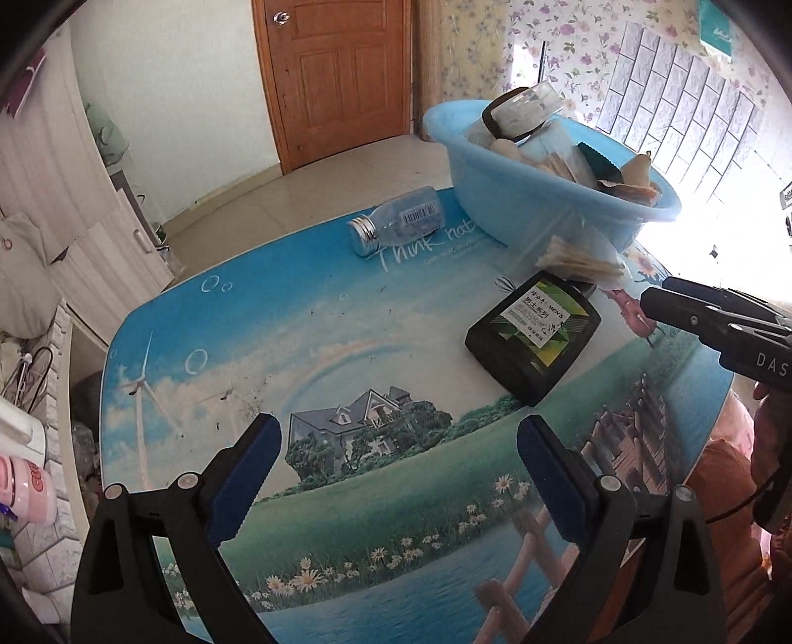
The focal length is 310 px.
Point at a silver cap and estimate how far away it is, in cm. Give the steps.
Pixel: (364, 236)
Opposite edges: (358, 216), (368, 255)
Span in pixels = √((368 − 358)² + (255 − 216)²) = 40 px
Physical span ≈ 3.1 cm
Depth = focal length × physical span ÷ span in pixels = 310 × 3.1 ÷ 40 = 24.0 cm
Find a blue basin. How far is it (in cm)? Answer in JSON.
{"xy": [535, 198], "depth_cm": 17.0}
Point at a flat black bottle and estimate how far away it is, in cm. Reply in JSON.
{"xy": [532, 337], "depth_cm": 16.8}
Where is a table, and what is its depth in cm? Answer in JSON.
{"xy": [347, 347], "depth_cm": 19.4}
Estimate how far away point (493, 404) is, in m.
0.169
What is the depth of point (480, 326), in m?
0.172
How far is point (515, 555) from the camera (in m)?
0.118
